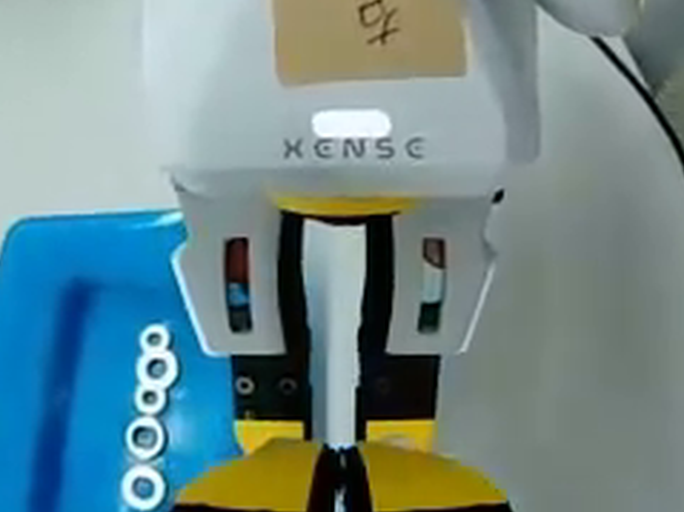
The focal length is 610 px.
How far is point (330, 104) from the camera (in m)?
0.08
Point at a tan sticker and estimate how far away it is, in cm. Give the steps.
Pixel: (344, 24)
Edge pixels: (276, 29), (462, 19)
Size in pixels = sqrt((462 - 276)^2 + (29 - 19)^2) = 186 px
Actual size ≈ 2.5 cm
Depth = focal length * actual size / size in pixels = 610 * 2.5 / 186 = 8.2 cm
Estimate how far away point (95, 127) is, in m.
0.36
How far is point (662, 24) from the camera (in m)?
0.35
